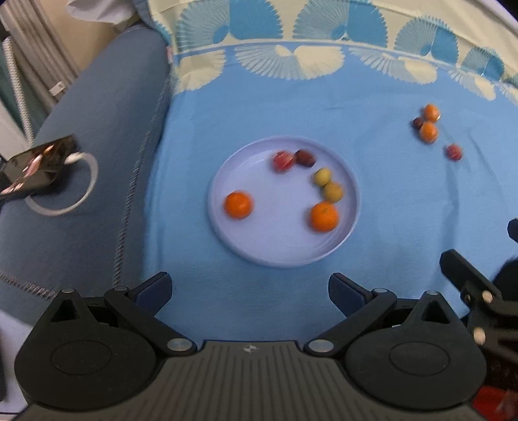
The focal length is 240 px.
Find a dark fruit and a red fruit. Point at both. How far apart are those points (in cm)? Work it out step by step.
Dark fruit: pixel (305, 158), depth ≈ 34.0 cm
Red fruit: pixel (454, 152), depth ≈ 31.6 cm
Difference in the image plane ≈ 29.5 cm
Depth difference = 34.0 − 31.6 = 2.4 cm
Straight-line distance = √(difference in the image plane² + depth difference²) = √(29.5² + 2.4²) = 29.6 cm
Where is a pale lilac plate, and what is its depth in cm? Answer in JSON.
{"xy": [278, 249], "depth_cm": 29.9}
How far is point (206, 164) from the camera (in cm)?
38.0
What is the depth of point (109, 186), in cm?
27.3
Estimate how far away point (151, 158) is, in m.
0.39
